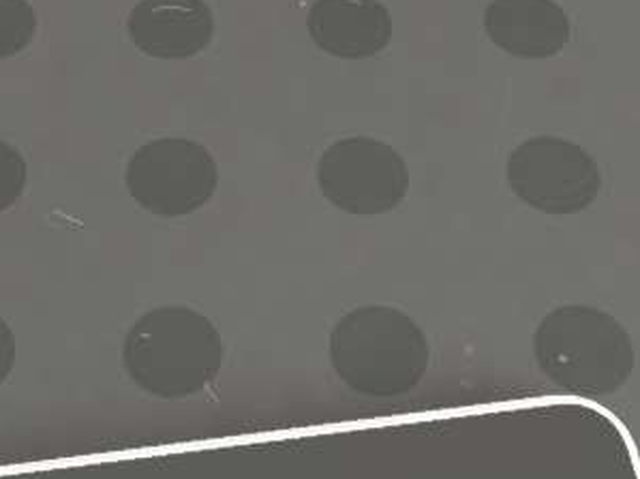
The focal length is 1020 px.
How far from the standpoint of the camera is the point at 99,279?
0.182 m

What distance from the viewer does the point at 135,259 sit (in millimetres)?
184

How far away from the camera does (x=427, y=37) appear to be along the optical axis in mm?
218

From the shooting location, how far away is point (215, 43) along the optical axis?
21.1cm

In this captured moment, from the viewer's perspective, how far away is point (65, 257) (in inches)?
7.20
